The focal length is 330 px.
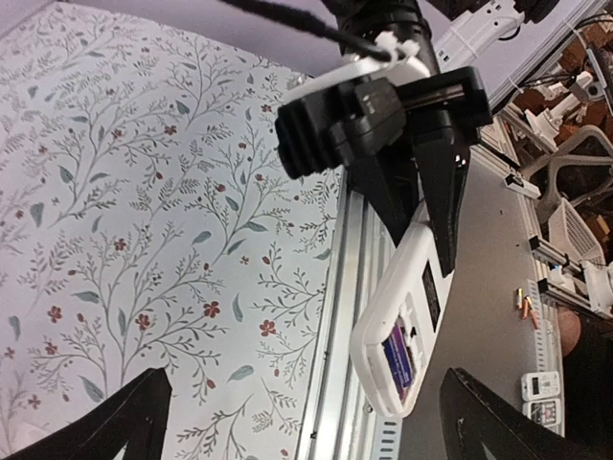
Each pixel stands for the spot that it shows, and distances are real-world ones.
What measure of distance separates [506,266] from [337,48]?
1.813 ft

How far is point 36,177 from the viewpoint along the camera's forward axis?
304 millimetres

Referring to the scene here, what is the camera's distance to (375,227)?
46.3 centimetres

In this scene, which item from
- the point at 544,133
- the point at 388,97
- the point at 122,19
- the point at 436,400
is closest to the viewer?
the point at 388,97

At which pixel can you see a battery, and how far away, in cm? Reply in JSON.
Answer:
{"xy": [397, 353], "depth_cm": 11.6}

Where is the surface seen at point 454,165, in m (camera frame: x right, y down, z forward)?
(0.074, -0.029, 0.146)

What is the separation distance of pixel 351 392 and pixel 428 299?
24.3cm

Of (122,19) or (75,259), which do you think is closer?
(75,259)

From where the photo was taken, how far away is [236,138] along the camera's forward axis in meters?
0.45

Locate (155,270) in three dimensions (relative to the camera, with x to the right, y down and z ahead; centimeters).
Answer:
(-15.7, 4.9, 32.0)

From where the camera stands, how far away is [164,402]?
0.09 metres

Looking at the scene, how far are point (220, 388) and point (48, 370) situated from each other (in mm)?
177

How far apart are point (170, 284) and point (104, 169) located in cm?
17.0

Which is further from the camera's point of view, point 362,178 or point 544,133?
point 544,133

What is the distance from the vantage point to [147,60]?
46.0cm

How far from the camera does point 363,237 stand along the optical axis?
0.45m

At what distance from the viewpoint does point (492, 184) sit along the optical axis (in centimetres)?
67.5

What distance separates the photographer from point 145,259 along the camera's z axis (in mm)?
321
